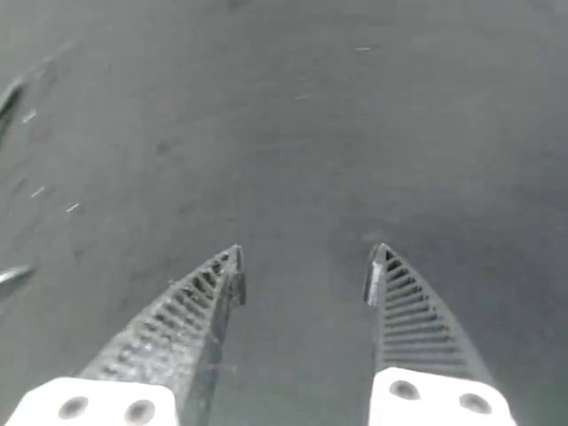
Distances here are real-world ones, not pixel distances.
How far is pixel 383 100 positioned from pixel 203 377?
15.7 centimetres

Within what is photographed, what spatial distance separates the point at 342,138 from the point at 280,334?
0.096m

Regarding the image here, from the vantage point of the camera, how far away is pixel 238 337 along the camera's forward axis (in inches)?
7.09

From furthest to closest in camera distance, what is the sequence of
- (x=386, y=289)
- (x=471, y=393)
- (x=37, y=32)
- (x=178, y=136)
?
(x=37, y=32) > (x=178, y=136) > (x=386, y=289) > (x=471, y=393)

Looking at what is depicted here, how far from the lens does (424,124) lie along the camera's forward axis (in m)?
0.194

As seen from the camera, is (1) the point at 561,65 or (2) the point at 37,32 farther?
(2) the point at 37,32

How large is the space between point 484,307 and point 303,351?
0.256 feet

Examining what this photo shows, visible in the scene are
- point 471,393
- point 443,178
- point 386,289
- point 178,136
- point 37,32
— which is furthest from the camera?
point 37,32

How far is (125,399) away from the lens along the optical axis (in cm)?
7.4

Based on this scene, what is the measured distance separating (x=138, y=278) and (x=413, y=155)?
0.143m

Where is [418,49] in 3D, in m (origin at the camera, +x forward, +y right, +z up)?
(0.203, 0.070, 0.079)

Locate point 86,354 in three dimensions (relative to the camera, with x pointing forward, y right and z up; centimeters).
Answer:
(18.7, -8.9, -6.8)

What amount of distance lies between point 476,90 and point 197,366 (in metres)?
0.180

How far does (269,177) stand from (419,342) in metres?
0.120

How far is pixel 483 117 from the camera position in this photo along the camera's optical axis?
0.626ft

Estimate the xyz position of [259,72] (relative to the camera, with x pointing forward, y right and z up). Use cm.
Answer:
(21.1, -1.0, 7.1)

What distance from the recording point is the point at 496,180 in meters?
0.183

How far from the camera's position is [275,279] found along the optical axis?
0.184 meters

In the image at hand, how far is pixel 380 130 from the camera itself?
0.642 ft

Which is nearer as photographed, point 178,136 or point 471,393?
point 471,393

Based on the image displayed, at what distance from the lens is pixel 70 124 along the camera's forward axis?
219 mm

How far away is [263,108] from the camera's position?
206 mm

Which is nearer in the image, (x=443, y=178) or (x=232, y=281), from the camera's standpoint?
(x=232, y=281)
